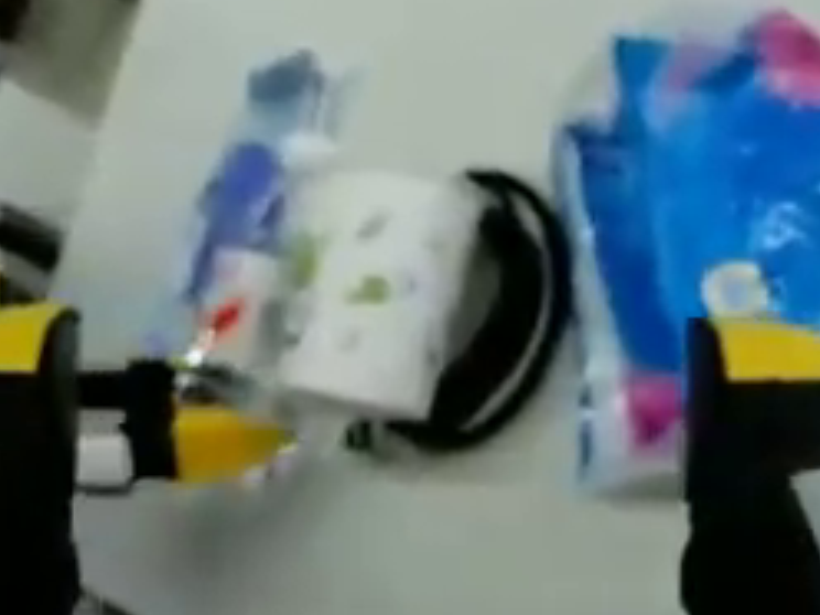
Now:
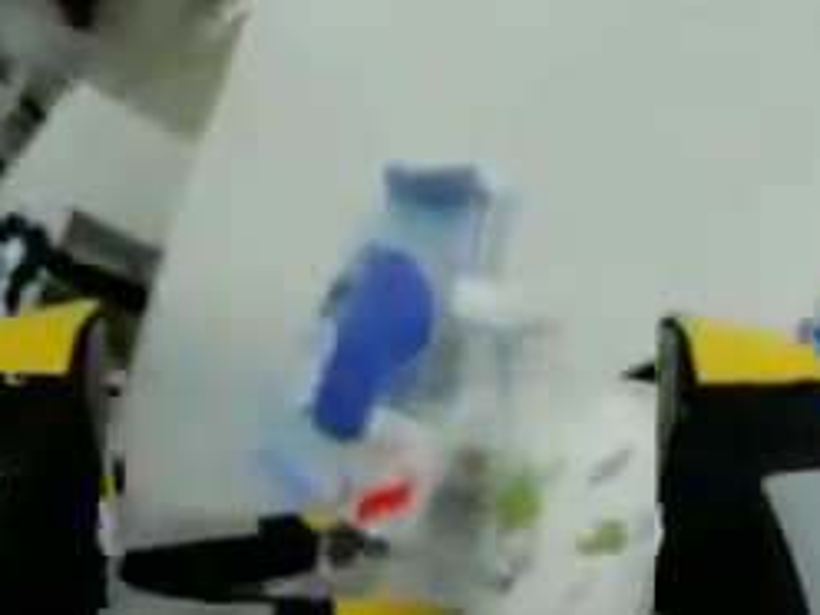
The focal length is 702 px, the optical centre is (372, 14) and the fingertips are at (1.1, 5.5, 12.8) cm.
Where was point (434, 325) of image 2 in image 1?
[274, 184]
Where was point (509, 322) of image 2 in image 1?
[326, 161]
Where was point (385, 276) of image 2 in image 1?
[244, 163]
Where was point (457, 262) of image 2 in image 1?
[297, 135]
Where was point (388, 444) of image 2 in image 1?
[224, 271]
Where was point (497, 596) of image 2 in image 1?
[289, 352]
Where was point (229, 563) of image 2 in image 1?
[96, 390]
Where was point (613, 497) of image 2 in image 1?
[376, 255]
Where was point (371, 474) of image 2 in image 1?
[212, 300]
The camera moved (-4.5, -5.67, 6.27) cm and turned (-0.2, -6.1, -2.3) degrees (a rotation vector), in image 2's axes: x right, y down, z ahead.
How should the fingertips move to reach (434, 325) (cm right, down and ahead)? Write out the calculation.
In image 1: (274, 184)
Lens distortion: too large to triangulate
Depth ≈ 32.3 cm
Right of the camera ≈ 3.1 cm
Down from the camera ≈ 15.5 cm
Offset = (right, down, depth) - fingertips = (3.1, 15.5, 32.3) - (1.1, 5.5, 12.8) = (2.0, 10.0, 19.5) cm
If I closed now, would that point be between the fingertips? no
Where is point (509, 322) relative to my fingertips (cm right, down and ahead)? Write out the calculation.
In image 1: (326, 161)
Lens distortion: too large to triangulate
Depth ≈ 29.6 cm
Right of the camera ≈ 6.3 cm
Down from the camera ≈ 14.1 cm
Offset = (right, down, depth) - fingertips = (6.3, 14.1, 29.6) - (1.1, 5.5, 12.8) = (5.2, 8.6, 16.8) cm
If I closed now, would that point be between the fingertips? no
